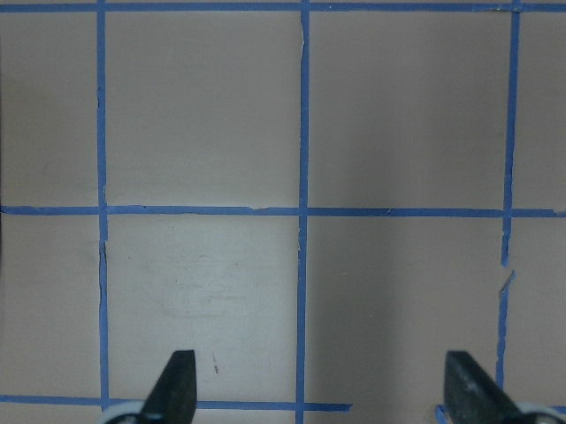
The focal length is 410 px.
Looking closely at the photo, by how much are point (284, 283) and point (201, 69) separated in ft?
0.895

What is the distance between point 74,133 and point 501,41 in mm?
515

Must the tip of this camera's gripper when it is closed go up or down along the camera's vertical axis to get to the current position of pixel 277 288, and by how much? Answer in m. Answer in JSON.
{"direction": "down", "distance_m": 0.033}

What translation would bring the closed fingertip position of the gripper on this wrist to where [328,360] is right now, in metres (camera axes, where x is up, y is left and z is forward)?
(-0.122, -0.040, 0.339)

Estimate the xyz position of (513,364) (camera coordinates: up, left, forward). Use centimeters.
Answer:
(-18.3, -27.6, 49.5)

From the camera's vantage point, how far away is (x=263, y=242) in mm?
493

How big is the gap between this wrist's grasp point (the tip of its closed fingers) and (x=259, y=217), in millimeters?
338

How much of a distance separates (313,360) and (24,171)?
1.371 feet

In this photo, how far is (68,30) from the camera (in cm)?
48.4

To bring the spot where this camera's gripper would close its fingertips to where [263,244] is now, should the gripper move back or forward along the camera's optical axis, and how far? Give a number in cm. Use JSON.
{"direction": "forward", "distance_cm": 33.3}

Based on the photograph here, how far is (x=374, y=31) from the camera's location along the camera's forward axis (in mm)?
478

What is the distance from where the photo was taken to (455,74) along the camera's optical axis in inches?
18.85

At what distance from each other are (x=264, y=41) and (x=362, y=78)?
122mm

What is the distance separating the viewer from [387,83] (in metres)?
0.481

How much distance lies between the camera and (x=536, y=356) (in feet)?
1.622

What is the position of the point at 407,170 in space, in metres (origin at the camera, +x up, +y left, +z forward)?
(0.052, -0.144, 0.486)

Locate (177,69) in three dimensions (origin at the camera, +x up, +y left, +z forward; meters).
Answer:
(0.171, 0.127, 0.484)

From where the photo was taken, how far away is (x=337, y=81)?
1.580ft

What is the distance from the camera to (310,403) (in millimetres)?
502

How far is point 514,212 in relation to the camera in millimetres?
486

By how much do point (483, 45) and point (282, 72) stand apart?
0.773 ft

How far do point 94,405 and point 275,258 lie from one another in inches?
11.48
